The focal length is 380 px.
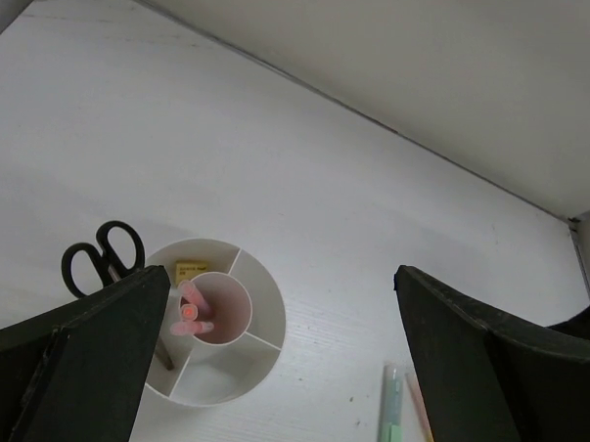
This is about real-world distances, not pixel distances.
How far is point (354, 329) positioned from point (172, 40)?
0.508 metres

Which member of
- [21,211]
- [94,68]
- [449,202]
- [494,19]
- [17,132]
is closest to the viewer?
[21,211]

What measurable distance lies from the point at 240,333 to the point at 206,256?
104 millimetres

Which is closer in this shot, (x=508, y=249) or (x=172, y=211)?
(x=172, y=211)

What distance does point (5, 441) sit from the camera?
69mm

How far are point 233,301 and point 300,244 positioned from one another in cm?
20.4

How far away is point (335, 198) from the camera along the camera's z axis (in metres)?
0.593

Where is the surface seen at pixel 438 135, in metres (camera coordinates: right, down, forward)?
(0.287, -0.171, 0.765)

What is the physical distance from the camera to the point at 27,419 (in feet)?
0.238

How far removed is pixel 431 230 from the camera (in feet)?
2.168

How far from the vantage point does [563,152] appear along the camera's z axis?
2.461 feet

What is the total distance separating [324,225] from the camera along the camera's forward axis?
0.559 metres

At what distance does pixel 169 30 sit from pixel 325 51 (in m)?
0.253

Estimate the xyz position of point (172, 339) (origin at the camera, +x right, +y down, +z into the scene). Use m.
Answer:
(-0.104, 0.101, 0.322)

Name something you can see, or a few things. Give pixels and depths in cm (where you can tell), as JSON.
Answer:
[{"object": "black scissors handles", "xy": [103, 255]}, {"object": "tub", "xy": [264, 309], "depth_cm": 37.2}, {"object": "tan eraser", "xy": [191, 270]}]

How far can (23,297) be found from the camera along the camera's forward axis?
0.356 metres

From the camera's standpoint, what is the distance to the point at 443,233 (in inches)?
26.44

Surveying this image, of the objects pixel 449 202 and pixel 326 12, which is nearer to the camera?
pixel 326 12
